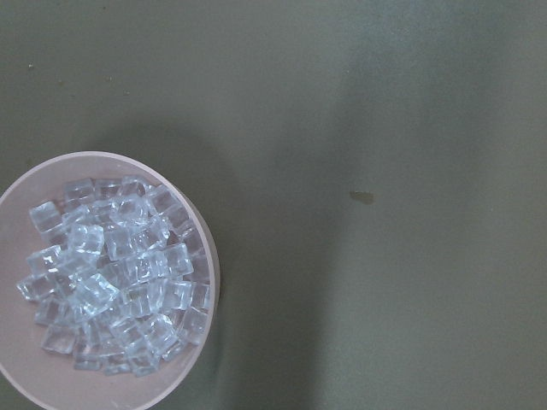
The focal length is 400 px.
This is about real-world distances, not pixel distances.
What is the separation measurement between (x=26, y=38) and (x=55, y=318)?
0.974 ft

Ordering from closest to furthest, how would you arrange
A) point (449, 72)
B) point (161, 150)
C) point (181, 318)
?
point (181, 318), point (449, 72), point (161, 150)

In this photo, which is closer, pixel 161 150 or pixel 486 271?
pixel 486 271

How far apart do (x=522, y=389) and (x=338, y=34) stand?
34.8cm

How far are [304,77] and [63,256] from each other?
26.6 centimetres

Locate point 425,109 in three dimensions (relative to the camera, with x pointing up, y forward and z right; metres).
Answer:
(0.083, 0.350, 0.133)

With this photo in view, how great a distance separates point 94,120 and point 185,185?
0.393 ft

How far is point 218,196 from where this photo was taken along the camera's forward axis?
381mm

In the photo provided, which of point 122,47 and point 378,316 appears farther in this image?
point 122,47

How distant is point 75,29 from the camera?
1.352 feet

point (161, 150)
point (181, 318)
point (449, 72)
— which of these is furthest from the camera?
point (161, 150)

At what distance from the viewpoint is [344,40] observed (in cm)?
36.4

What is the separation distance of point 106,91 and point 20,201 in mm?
144

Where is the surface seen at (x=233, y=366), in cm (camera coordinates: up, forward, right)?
(-15.5, 37.4, -3.9)

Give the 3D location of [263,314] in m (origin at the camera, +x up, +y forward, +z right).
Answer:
(-0.104, 0.371, -0.010)

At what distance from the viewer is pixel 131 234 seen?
0.329 metres

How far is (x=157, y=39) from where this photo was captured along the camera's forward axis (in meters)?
0.396

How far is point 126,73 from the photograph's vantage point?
1.314 ft

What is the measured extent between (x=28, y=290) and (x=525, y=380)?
1.420 feet

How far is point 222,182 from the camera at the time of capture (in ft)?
1.248

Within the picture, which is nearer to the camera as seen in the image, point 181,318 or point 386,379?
point 181,318

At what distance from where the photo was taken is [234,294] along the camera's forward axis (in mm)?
376

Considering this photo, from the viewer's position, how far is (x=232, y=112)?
381 mm
